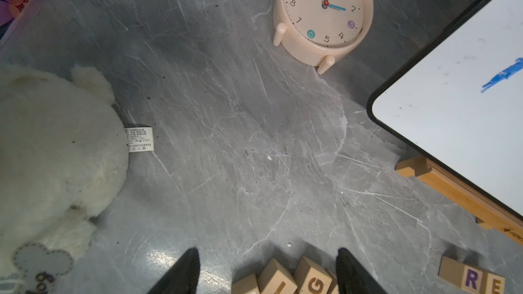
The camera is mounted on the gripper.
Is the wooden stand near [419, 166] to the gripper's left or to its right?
right
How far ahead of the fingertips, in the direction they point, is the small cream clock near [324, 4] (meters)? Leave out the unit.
0.225
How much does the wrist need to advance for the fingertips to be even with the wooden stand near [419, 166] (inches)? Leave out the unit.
5.4
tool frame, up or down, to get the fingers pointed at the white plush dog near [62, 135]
up
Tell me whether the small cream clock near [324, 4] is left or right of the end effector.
right
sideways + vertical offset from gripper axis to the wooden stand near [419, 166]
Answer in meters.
0.178 right, 0.038 down
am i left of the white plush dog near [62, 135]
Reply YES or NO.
NO
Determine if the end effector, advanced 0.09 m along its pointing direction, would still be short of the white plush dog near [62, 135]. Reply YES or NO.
NO
